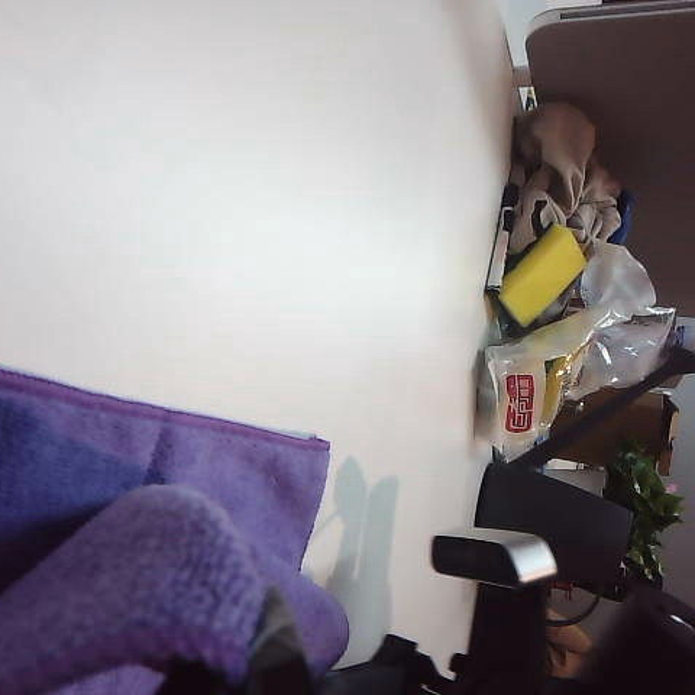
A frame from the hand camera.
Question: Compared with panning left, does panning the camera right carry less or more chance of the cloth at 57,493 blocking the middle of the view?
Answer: Less.

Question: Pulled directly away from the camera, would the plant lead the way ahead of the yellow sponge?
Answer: Yes.

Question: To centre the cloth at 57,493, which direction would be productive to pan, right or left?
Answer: Left.

